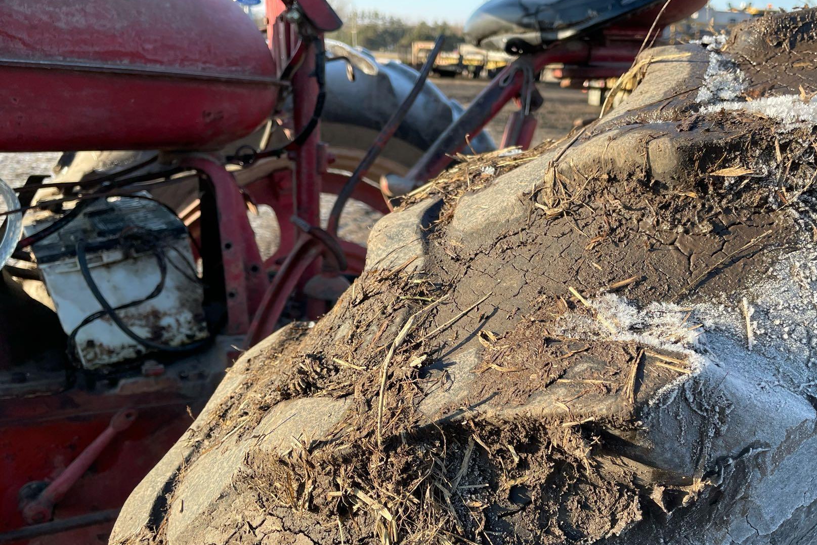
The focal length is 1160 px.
The range from the camera to the electrical wire at [115, 309] is one hundred fifty-one centimetres.
